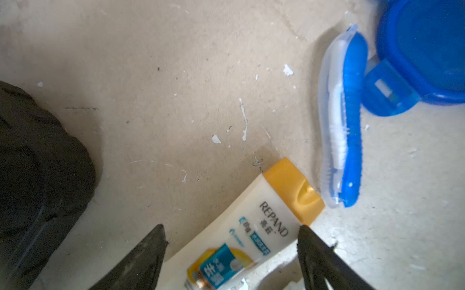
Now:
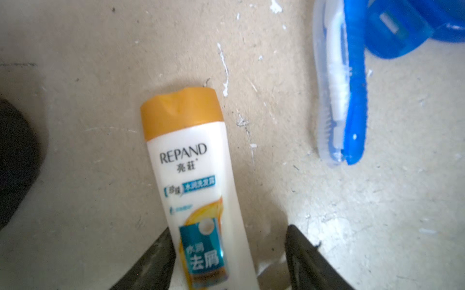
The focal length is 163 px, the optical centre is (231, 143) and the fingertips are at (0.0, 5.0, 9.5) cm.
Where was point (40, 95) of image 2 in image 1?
[99, 133]
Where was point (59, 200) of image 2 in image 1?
[108, 217]
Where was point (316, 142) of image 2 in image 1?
[319, 184]
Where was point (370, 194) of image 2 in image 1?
[366, 231]
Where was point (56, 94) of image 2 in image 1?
[111, 132]
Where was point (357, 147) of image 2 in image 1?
[352, 193]
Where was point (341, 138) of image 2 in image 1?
[339, 183]
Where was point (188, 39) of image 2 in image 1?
[216, 94]
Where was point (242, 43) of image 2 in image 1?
[259, 99]
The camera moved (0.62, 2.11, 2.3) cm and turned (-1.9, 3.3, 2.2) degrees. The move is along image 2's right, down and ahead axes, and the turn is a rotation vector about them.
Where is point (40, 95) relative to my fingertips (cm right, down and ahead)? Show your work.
Match in image 1: (99, 133)
Lens distortion: small
Corrected for the turn = (99, 133) rotated by (1.9, -3.3, -2.2) degrees = (82, 132)
Disparity in x = 82 - 40 = 42 px
Pixels from centre = 82 - 231 = -149 px
Depth = (focal length × move right - pixels from centre × move ahead) / disparity = (163 × 0.62 - (-149) × 2.3) / 42 = (101.06 - (-342.7)) / 42 = 443.76 / 42 = 10.6 cm
Right of the camera ≈ -12.4 cm
Down from the camera ≈ -2.9 cm
Offset = (right, down, depth) - fingertips = (-12.4, -2.9, 10.6) - (0.0, 5.0, 9.5) = (-12.4, -7.9, 1.1) cm
Between the fingers? no
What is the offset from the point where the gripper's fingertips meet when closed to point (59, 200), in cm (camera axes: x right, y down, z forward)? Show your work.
Match in image 1: (108, 217)
Lens distortion: small
Corrected for the turn = (108, 217) rotated by (1.9, -3.3, -2.2) degrees = (98, 219)
Disparity in x = 98 - 59 = 39 px
Pixels from centre = 98 - 231 = -133 px
Depth = (focal length × move right - pixels from centre × move ahead) / disparity = (163 × 0.62 - (-133) × 2.3) / 39 = (101.06 - (-305.9)) / 39 = 406.96 / 39 = 10.4 cm
Right of the camera ≈ -11.0 cm
Down from the camera ≈ 3.4 cm
Offset = (right, down, depth) - fingertips = (-11.0, 3.4, 10.4) - (0.0, 5.0, 9.5) = (-11.0, -1.6, 0.9) cm
Between the fingers? no
